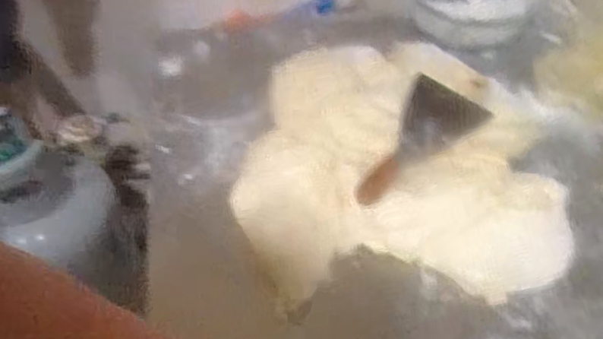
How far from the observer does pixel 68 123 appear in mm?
1048

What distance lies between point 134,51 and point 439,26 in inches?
24.51

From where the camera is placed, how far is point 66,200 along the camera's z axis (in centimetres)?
107.5

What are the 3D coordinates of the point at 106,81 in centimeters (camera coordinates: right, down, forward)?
(-42.6, -19.2, 119.7)

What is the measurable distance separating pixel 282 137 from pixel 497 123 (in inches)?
10.65

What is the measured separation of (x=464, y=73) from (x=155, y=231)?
474 millimetres

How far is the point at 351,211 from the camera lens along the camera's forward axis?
0.632 m

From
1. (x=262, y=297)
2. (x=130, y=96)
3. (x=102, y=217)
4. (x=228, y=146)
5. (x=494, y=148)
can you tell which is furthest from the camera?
(x=130, y=96)

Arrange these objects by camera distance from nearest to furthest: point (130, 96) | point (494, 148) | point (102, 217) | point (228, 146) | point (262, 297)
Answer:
point (262, 297), point (494, 148), point (228, 146), point (102, 217), point (130, 96)

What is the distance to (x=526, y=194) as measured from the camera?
1.995 ft

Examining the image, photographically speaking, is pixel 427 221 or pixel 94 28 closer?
pixel 427 221

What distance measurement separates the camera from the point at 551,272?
1.976 feet

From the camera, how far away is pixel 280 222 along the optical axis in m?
0.650

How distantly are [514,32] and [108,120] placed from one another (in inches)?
31.20

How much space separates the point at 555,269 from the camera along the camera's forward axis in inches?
23.76

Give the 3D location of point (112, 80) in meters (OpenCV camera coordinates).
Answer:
(-0.413, -0.194, 1.192)

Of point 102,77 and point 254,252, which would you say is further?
point 102,77

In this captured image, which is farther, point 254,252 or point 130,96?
point 130,96

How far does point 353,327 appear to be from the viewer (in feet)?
1.961

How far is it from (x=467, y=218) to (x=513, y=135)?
16.8 cm

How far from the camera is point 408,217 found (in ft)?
2.025

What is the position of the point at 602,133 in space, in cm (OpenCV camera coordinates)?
(39.9, -4.8, 72.5)

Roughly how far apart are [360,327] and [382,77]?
32.4 cm
